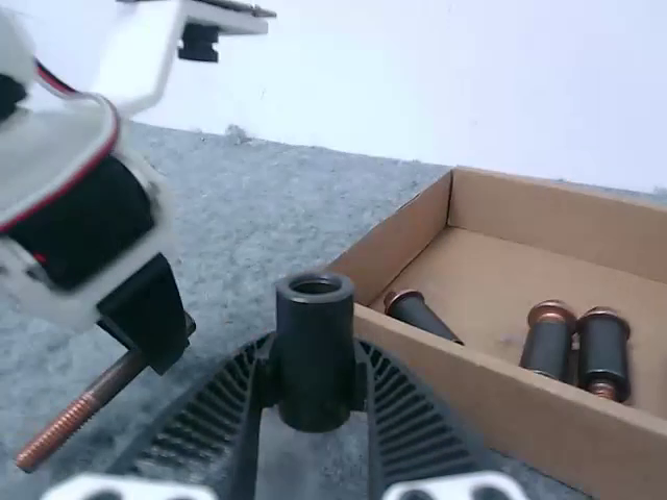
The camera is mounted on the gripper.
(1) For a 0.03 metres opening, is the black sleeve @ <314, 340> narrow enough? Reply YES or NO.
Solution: YES
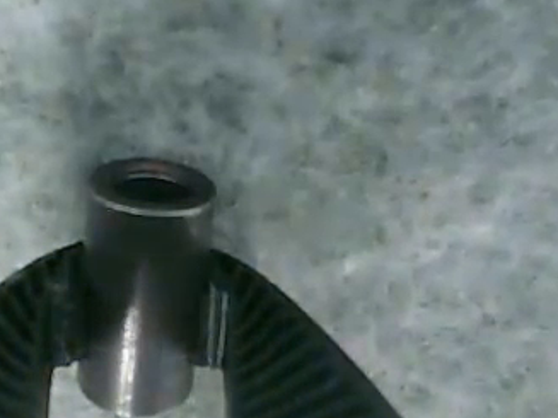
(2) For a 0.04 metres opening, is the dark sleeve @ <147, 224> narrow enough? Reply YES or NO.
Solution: YES
